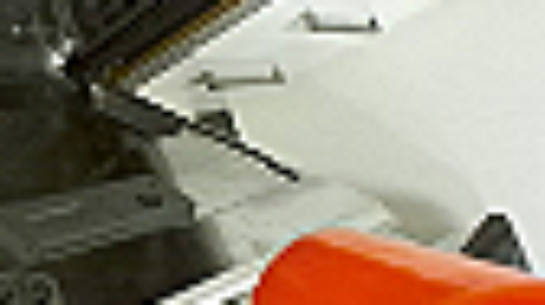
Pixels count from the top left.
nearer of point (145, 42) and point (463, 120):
point (145, 42)
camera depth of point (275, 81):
1271 millimetres
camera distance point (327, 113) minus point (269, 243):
828 millimetres
